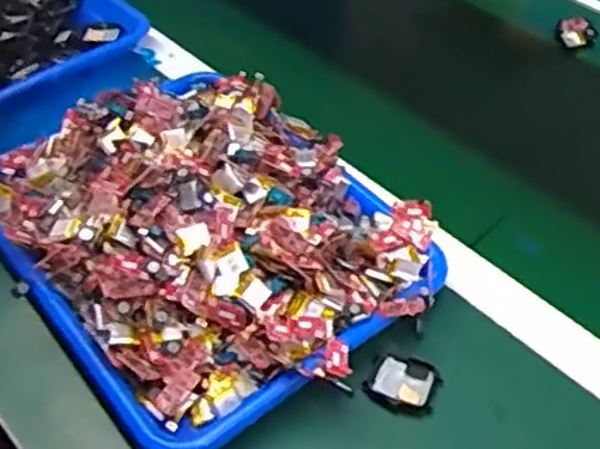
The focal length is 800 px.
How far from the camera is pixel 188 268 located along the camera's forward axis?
21.16 inches

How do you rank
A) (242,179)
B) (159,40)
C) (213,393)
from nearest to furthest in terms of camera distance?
(213,393) → (242,179) → (159,40)

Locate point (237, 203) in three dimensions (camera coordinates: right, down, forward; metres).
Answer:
(-0.044, -0.015, 0.561)

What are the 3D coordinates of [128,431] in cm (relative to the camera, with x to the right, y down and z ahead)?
(-10.3, 12.5, 49.7)

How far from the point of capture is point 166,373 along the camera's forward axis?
1.716ft

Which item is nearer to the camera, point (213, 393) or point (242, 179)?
point (213, 393)

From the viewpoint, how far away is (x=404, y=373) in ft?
1.773

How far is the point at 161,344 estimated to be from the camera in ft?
1.738

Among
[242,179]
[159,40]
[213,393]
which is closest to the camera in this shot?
[213,393]

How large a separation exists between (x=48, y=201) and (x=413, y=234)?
0.893 ft

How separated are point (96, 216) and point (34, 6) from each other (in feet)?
1.176

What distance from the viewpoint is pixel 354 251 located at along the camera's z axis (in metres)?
0.571

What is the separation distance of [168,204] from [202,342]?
0.098 metres

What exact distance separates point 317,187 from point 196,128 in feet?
0.364

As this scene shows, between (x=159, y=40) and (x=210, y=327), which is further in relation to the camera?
(x=159, y=40)

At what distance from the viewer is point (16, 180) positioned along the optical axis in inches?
24.13

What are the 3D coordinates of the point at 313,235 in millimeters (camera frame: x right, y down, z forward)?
(9, 8, 552)

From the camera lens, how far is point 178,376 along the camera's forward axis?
1.687 feet

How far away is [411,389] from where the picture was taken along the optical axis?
0.533 metres

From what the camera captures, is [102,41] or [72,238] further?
[102,41]

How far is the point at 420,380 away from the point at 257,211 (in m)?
0.160

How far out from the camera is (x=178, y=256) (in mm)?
540

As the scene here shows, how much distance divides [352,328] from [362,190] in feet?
0.441
